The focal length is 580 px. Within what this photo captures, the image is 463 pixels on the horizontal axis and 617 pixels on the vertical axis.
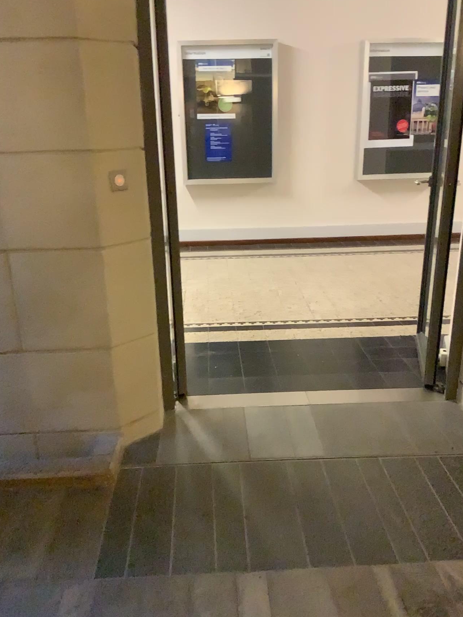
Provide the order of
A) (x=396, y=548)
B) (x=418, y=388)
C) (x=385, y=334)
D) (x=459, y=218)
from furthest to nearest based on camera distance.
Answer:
(x=385, y=334) → (x=418, y=388) → (x=459, y=218) → (x=396, y=548)

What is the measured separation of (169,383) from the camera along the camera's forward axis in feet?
9.76

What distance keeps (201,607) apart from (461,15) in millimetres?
2618

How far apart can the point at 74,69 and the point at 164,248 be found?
2.99 feet

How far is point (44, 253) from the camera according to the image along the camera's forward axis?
7.73ft

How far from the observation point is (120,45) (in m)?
2.23

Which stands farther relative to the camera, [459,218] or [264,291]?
[264,291]

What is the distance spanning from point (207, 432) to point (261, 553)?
2.75 ft

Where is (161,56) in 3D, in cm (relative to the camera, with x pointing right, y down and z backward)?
(-31, -111, -255)

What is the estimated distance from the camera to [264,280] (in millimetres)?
4951

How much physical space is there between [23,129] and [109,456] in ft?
4.56

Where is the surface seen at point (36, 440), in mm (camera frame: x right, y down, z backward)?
(-876, 594, -2601)

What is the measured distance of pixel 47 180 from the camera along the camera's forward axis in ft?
7.43

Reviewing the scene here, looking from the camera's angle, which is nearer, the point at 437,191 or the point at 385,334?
the point at 437,191

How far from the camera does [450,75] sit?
8.68 feet

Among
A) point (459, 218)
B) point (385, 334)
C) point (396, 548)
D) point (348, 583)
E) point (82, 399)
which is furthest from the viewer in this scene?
point (385, 334)

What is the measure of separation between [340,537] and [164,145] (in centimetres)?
182

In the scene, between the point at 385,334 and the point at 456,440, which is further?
the point at 385,334

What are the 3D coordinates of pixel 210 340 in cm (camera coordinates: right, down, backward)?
(-14, 21, -389)

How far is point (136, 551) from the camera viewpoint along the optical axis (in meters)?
2.00

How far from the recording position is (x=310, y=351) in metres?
3.73

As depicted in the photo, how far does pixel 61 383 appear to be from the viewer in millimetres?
2543

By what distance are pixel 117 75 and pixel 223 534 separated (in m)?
1.79
